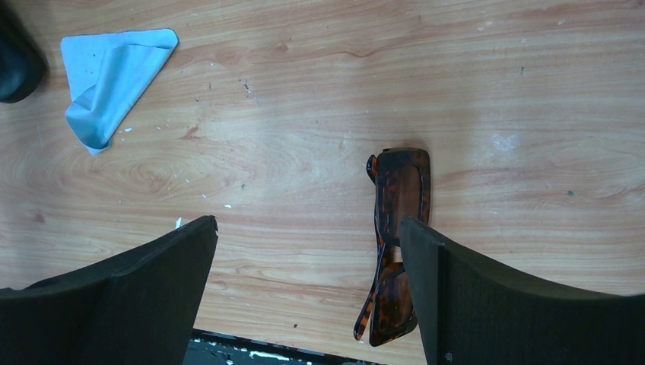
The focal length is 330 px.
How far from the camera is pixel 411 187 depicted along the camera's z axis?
21.8 cm

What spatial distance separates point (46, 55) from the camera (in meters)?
0.324

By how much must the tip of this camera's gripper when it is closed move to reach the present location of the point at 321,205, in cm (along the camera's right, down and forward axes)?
(0.8, 0.0, 11.0)

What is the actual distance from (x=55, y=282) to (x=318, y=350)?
261mm

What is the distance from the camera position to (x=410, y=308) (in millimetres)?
236

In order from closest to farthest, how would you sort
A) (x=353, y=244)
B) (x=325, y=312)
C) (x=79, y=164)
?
1. (x=353, y=244)
2. (x=325, y=312)
3. (x=79, y=164)

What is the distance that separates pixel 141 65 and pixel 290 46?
13.9 cm

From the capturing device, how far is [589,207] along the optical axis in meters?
0.198

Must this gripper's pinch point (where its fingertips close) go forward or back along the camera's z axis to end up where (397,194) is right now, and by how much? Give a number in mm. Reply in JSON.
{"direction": "forward", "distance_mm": 64}

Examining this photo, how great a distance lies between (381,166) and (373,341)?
0.425ft

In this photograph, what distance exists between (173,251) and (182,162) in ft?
0.687

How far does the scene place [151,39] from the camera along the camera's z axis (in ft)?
0.903

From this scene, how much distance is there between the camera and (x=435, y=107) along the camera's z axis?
21.5cm

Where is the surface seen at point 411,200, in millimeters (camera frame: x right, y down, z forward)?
(61, 13, 219)

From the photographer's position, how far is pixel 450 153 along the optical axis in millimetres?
218

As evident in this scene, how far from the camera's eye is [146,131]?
303 millimetres

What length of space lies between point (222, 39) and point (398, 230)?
0.196 meters

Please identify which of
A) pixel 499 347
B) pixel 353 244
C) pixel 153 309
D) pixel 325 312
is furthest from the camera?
pixel 325 312

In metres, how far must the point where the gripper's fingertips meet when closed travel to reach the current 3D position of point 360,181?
0.103

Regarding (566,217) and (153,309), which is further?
(566,217)

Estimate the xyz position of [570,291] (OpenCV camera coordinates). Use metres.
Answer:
(0.051, 0.023, 0.066)

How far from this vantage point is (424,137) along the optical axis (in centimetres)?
22.1

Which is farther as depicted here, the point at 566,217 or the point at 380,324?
the point at 380,324

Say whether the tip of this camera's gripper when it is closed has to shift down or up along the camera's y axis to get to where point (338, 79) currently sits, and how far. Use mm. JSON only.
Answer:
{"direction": "up", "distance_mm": 91}

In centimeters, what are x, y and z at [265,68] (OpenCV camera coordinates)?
(-4.1, -8.6, 24.8)

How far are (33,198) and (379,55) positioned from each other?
0.430 m
